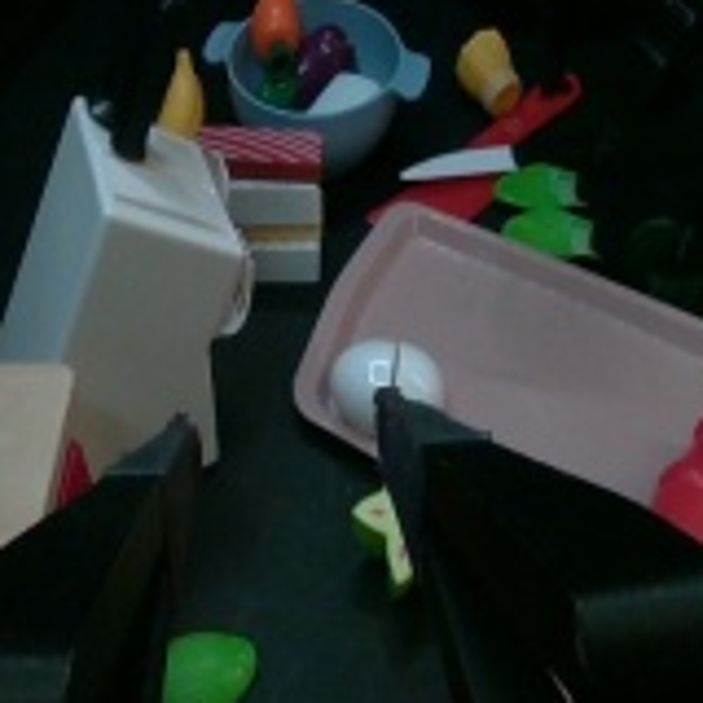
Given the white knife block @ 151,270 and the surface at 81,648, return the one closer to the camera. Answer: the surface at 81,648
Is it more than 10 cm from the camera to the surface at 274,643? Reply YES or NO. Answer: YES
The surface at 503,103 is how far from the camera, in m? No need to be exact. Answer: 0.51 m
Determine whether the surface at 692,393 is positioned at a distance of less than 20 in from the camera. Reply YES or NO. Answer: YES
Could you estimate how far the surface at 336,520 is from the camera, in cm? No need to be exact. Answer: 34 cm
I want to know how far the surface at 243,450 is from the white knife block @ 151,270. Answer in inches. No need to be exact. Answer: 5 in
